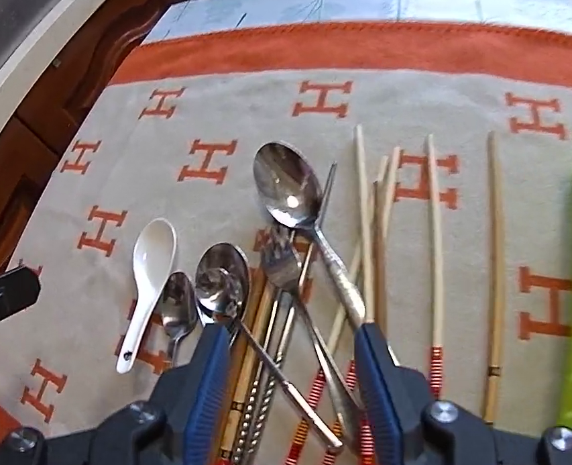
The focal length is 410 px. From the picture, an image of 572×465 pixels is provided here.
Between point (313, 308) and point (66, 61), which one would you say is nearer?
point (313, 308)

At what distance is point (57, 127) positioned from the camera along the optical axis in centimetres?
48.8

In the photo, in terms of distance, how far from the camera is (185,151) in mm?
349

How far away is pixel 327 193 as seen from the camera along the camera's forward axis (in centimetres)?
28.2

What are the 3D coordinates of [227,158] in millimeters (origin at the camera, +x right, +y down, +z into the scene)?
(-48, -60, 328)

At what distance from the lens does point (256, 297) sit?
0.258 metres

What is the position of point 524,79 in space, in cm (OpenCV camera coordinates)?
(19.5, -12.5, 27.9)

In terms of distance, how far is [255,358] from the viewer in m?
0.239

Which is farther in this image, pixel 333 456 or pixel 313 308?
pixel 313 308

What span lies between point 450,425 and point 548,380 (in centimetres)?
16.2

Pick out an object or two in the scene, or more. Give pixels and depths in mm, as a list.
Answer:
- round metal spoon (222,279): 265 mm
- large metal spoon (290,185): 272 mm
- wooden handle (493,268): 221 mm
- chopsticks (436,247): 237 mm
- fork (279,266): 245 mm

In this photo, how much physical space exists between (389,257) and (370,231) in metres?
0.020

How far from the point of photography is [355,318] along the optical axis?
0.758 ft

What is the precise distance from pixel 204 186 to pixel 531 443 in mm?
290

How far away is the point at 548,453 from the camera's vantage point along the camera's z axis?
0.201ft

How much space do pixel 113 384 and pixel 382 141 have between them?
10.36 inches

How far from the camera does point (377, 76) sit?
0.324 m

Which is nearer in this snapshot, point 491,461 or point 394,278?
point 491,461
